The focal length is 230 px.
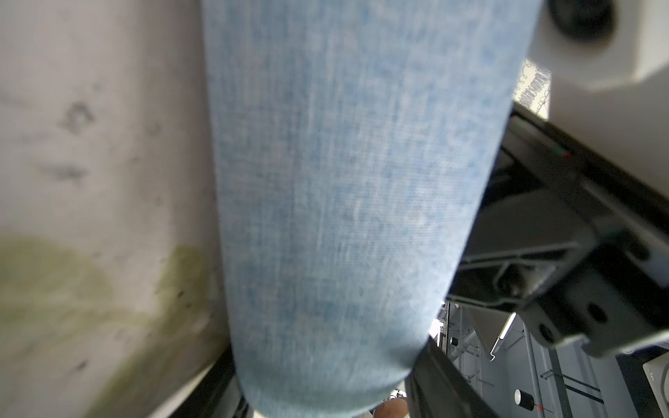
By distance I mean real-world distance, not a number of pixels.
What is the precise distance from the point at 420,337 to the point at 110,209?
8.0cm

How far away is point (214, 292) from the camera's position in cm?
7.0

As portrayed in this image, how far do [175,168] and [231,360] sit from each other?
0.064m

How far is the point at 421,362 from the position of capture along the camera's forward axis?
8.5 cm

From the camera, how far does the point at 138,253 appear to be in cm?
4.6

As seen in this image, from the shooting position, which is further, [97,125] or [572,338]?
[572,338]

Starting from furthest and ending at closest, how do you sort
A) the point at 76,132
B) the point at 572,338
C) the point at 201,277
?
1. the point at 572,338
2. the point at 201,277
3. the point at 76,132

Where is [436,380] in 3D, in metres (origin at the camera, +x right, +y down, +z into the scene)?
(0.034, 0.053, 0.076)

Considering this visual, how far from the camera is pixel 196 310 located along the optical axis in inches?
2.56

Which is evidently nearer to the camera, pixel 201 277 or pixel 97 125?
pixel 97 125

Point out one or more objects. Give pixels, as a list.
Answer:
- case [344, 199]

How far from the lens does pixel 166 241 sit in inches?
2.03

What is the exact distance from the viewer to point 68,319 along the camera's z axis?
0.126 feet

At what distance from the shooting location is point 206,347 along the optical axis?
7.4cm

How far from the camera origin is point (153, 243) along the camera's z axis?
0.159ft

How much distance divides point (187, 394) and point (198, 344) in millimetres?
12

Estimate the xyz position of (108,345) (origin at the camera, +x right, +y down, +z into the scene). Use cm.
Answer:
(-4.3, 2.5, 4.5)
